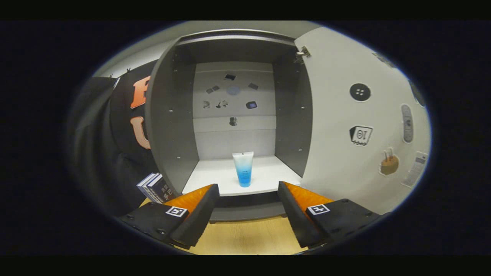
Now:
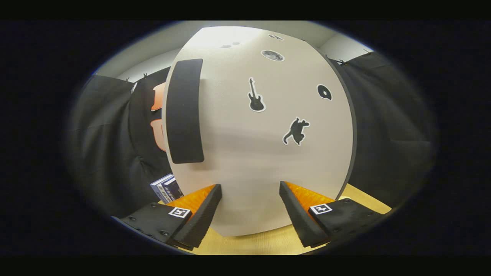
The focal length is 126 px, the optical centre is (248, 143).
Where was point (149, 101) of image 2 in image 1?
[128, 97]
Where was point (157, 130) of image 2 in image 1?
[137, 128]
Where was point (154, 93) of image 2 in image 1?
[134, 89]
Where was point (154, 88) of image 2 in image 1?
[134, 84]
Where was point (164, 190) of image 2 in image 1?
[150, 190]
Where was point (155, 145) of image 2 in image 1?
[136, 142]
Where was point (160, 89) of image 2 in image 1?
[140, 85]
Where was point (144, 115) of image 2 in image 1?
[124, 112]
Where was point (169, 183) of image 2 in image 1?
[151, 184]
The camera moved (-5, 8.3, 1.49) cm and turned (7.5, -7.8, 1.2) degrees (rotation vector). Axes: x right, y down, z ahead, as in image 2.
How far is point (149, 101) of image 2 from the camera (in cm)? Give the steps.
Same point in image 1: (128, 97)
Lens distortion: too large to triangulate
Depth ≈ 69.9 cm
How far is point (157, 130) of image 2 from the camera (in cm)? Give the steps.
Same point in image 1: (137, 128)
Lens distortion: too large to triangulate
Depth ≈ 69.8 cm
